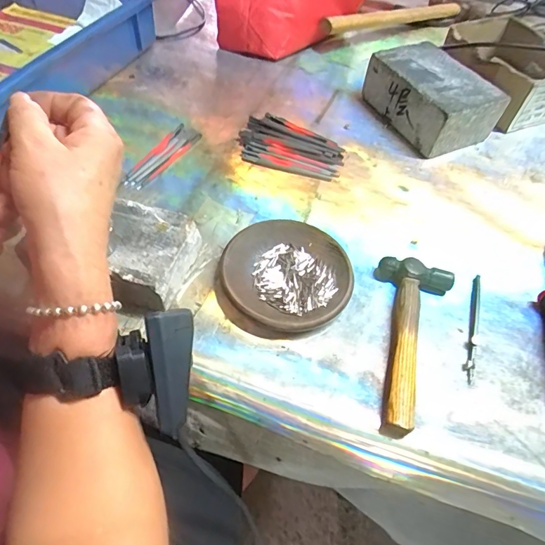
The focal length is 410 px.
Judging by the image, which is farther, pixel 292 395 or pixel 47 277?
pixel 292 395

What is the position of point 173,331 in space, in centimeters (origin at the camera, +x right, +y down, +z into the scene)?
(-6.1, 3.6, 25.3)

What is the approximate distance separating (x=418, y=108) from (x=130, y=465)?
1.525 ft

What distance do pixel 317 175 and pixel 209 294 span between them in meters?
0.192

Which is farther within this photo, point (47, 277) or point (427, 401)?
point (427, 401)

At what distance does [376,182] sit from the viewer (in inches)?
18.14

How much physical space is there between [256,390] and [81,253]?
0.163m

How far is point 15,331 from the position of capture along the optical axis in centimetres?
35.7

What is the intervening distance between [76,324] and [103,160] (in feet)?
0.334

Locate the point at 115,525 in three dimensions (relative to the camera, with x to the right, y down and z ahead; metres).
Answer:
(-0.084, 0.135, 0.220)

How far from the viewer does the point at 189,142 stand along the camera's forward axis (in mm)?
482

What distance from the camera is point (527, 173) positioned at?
0.489 m

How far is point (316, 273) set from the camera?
0.376 meters

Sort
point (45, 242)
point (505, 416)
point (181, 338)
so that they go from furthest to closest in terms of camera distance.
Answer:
point (505, 416) → point (181, 338) → point (45, 242)

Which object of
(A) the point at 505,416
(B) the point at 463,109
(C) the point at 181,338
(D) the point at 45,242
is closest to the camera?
(D) the point at 45,242

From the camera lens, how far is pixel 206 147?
484mm

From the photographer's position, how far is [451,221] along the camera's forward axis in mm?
429

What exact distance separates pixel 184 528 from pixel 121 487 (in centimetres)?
12.5

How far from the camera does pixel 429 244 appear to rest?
409 mm

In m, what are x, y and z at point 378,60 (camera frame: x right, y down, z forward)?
(0.132, -0.263, 0.513)

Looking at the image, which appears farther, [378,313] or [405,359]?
[378,313]

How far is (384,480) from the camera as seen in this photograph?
0.306 metres

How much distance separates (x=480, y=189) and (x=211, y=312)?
0.333m
